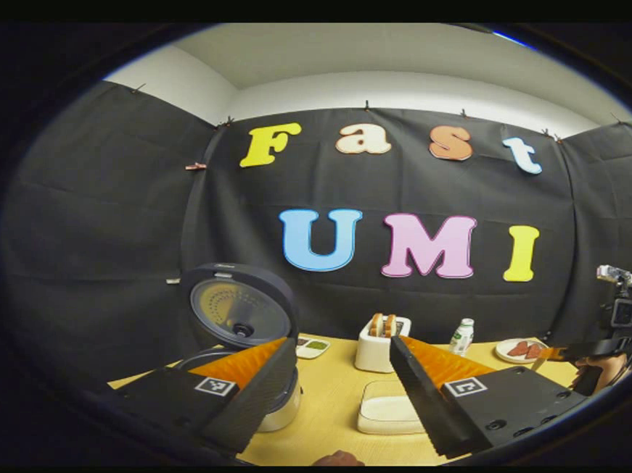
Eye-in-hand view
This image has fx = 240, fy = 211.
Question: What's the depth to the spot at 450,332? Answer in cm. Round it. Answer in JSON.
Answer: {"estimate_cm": 69}

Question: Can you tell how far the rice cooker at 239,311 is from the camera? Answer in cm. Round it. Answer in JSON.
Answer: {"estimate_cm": 40}

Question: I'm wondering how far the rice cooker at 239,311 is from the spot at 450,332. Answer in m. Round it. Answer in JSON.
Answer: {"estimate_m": 0.75}

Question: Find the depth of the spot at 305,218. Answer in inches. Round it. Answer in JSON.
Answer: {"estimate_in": 36}

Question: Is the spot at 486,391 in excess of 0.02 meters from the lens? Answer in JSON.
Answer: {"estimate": true}

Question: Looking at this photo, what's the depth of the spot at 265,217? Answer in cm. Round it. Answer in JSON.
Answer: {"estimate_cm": 94}

